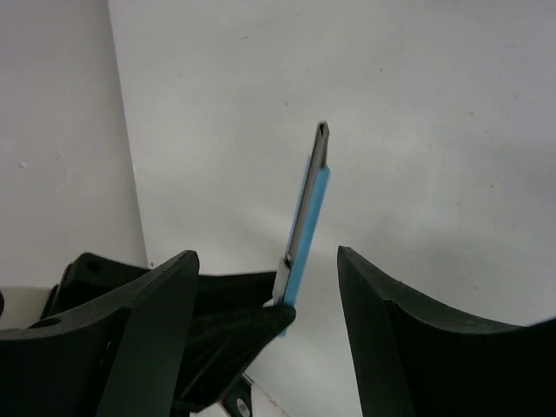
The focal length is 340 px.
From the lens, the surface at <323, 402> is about 35 cm away.
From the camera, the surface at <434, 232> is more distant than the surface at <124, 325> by 14 cm.
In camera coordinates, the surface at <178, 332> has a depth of 12 cm.
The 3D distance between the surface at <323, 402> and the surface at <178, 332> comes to 29 cm.
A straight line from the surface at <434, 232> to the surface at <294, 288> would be 10 cm long.
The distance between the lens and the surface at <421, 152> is 21 cm.
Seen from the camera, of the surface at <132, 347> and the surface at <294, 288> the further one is the surface at <294, 288>.
